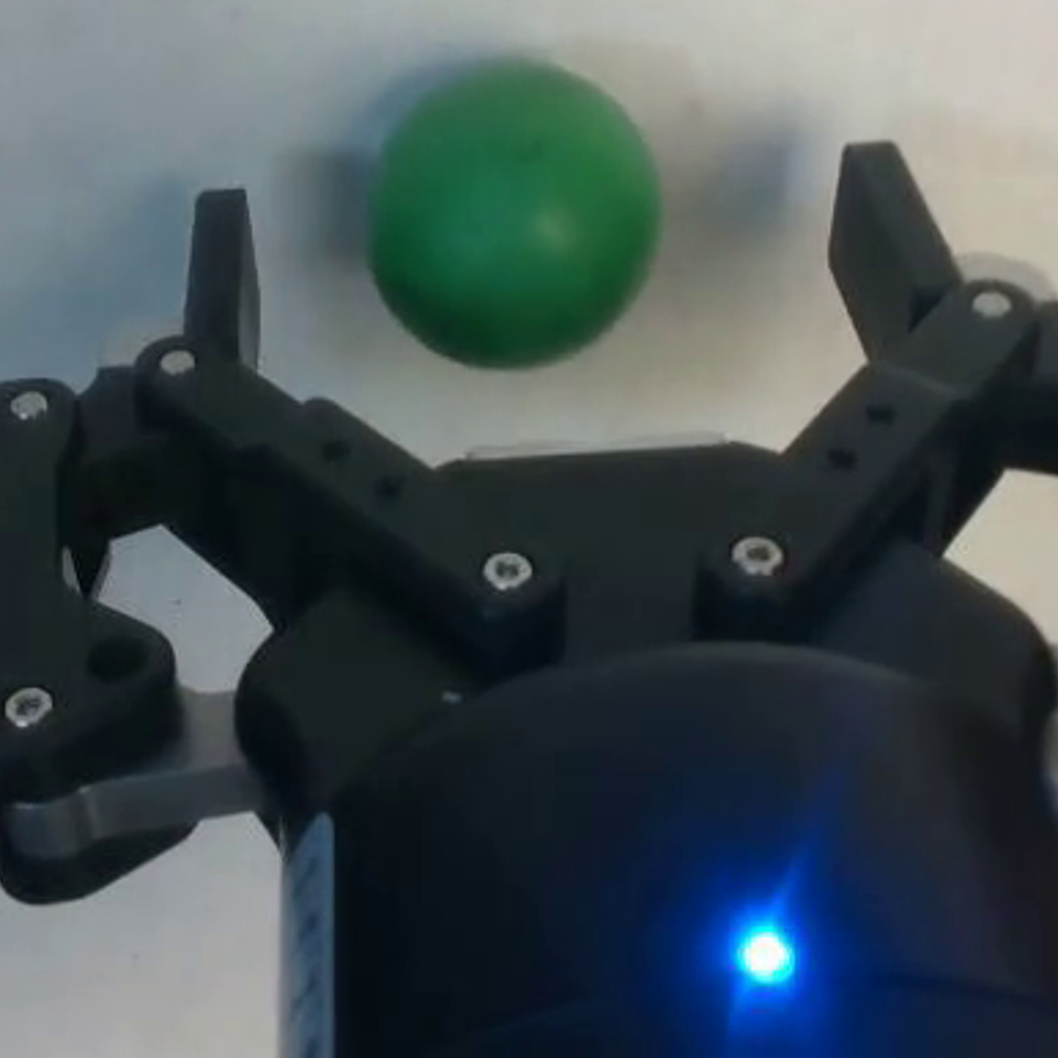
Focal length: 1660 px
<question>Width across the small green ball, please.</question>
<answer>I'd say 44 millimetres.</answer>
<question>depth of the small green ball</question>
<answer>I'd say 225 millimetres.</answer>
